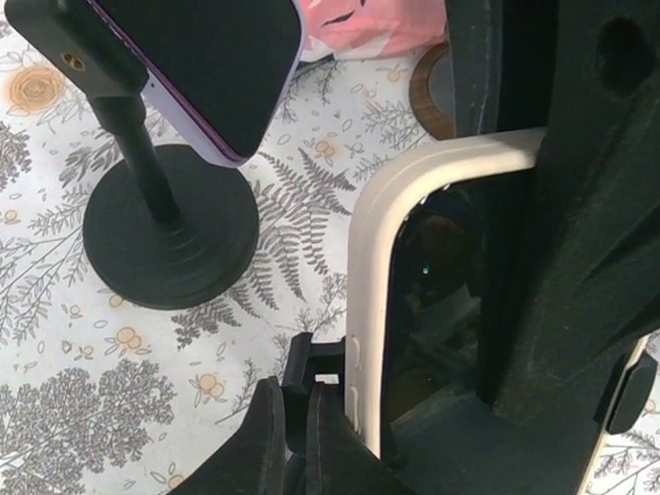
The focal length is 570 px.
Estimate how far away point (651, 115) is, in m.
0.072
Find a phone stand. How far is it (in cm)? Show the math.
Position in the image: (172, 219)
Opposite edges: (90, 197), (256, 205)
Size in the image = √((256 − 90)² + (205 − 197)²) = 166 px
Physical size ≈ 10.5 cm
Depth = focal length × physical size ÷ size in the image = 570 × 10.5 ÷ 166 = 36.1 cm
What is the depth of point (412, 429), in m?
0.128
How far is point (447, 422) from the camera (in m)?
0.130
